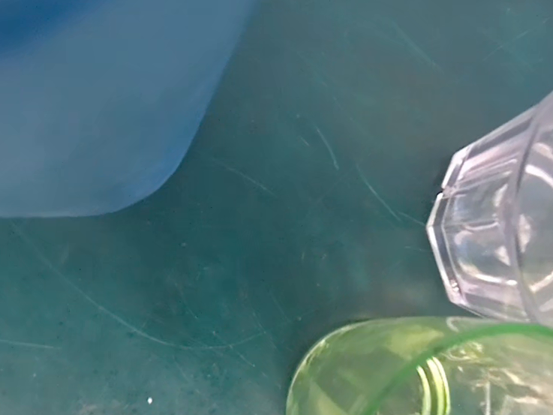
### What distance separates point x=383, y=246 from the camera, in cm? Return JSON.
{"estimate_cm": 16.8}

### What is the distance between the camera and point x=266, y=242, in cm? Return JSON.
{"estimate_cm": 16.1}

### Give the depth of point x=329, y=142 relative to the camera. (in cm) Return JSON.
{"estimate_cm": 16.7}

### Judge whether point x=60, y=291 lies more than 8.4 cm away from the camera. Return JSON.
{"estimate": true}

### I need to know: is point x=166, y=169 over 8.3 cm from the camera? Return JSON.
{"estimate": true}

